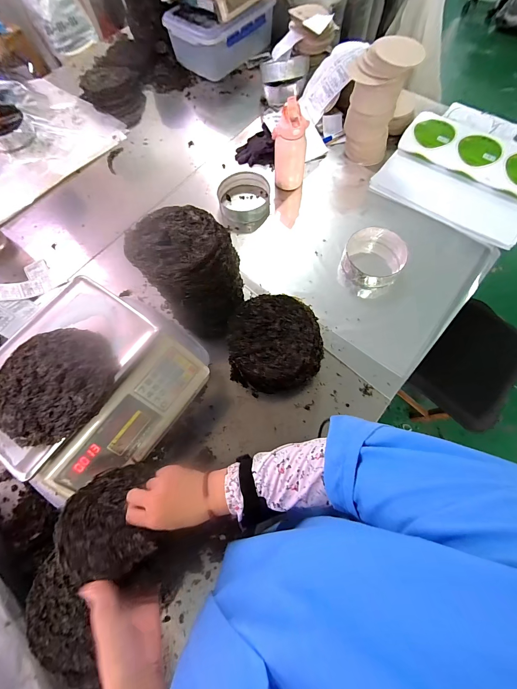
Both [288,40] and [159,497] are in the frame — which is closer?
[159,497]

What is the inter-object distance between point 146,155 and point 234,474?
4.249ft

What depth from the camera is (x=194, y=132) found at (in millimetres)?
1256

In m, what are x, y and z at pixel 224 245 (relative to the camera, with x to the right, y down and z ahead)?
(-0.079, -0.224, 0.664)

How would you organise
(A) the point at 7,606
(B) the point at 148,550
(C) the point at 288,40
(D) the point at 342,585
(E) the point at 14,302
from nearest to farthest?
(D) the point at 342,585
(B) the point at 148,550
(A) the point at 7,606
(E) the point at 14,302
(C) the point at 288,40

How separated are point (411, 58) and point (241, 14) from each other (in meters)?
0.846

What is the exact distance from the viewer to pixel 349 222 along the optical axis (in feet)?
4.388

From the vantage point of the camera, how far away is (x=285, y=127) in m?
0.876

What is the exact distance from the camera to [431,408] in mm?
1289

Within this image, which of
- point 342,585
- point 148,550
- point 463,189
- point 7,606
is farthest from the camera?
point 463,189

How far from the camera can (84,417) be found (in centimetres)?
46.7

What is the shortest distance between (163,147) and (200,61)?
2.232 feet

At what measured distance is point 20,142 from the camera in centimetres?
120.3

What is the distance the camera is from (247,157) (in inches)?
44.38

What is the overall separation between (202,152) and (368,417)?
120.4 cm

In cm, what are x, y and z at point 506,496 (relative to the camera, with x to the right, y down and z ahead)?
(15.6, 9.6, 18.2)

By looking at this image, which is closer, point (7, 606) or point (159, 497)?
point (159, 497)

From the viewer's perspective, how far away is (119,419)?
53.8 cm

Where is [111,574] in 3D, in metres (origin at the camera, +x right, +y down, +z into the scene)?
(-0.169, 0.265, 0.331)

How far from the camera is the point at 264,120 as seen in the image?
47.23 inches

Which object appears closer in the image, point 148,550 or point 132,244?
point 148,550

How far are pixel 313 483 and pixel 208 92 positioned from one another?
66.96 inches

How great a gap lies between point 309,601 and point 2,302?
3.645 feet
